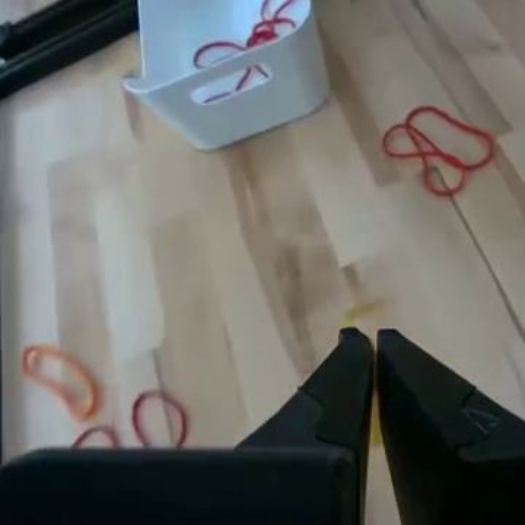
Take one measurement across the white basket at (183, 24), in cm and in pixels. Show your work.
Real size ≈ 14.0 cm
Edges: (143, 75), (325, 75)
Size in the image = 325 - 143 = 182 px
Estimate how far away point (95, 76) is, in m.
0.454
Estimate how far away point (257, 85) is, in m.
0.327
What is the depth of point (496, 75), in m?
0.341
